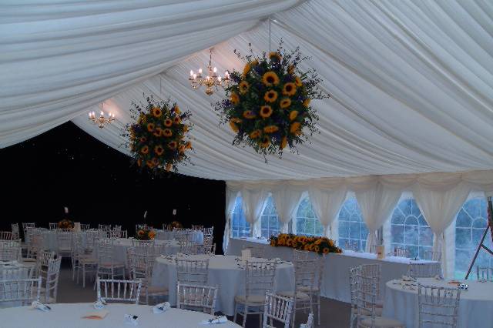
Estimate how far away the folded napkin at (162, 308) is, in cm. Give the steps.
Opposite edges: (152, 310), (170, 305)
True size ≈ 15.2 cm
Size in the image = sqrt((170 - 152)^2 + (310 - 305)^2) = 19 px
Focal length ≈ 560 px
Depth = focal length * true size / size in the image = 560 * 15.2 / 19 = 448.0 cm
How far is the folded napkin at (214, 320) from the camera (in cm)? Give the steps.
Opposite edges: (201, 322), (228, 319)
True size ≈ 20.9 cm
Size in the image = sqrt((228 - 201)^2 + (322 - 319)^2) = 27 px
Depth = focal length * true size / size in the image = 560 * 20.9 / 27 = 433.5 cm
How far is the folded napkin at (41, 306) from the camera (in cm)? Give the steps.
Opposite edges: (31, 303), (51, 308)
True size ≈ 16.6 cm
Size in the image = sqrt((51 - 31)^2 + (308 - 303)^2) = 21 px
Depth = focal length * true size / size in the image = 560 * 16.6 / 21 = 442.7 cm
